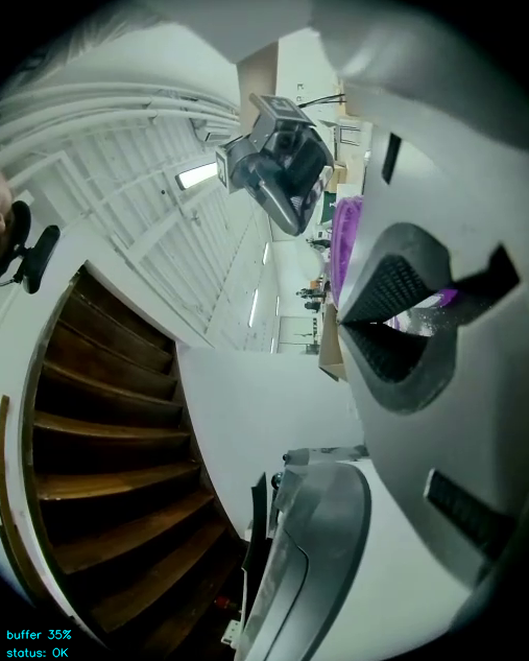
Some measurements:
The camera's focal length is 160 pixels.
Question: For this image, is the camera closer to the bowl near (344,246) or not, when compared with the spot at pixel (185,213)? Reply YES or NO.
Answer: YES

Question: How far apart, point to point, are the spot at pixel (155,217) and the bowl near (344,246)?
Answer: 6.8 feet

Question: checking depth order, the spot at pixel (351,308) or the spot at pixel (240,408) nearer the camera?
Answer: the spot at pixel (351,308)

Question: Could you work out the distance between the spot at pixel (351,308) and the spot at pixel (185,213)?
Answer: 7.2 feet

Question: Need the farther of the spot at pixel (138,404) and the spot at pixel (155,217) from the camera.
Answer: the spot at pixel (155,217)

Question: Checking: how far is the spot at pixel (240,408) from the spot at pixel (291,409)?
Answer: 1.5 feet

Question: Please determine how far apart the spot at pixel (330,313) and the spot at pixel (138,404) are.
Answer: 5.1 feet

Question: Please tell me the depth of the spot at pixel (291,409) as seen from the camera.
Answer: 4.2 feet

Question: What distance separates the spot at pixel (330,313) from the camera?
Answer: 3.8 feet

